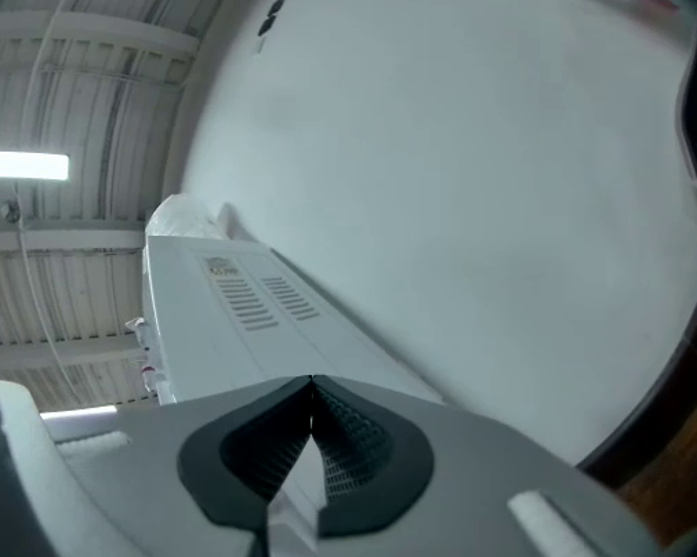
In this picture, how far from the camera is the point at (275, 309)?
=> 0.288 meters
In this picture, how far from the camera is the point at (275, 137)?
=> 0.497 meters
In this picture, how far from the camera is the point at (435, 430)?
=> 0.062 meters
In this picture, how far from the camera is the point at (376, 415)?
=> 0.071 meters
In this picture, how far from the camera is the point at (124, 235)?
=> 1.247 meters
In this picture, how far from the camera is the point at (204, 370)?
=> 0.152 meters
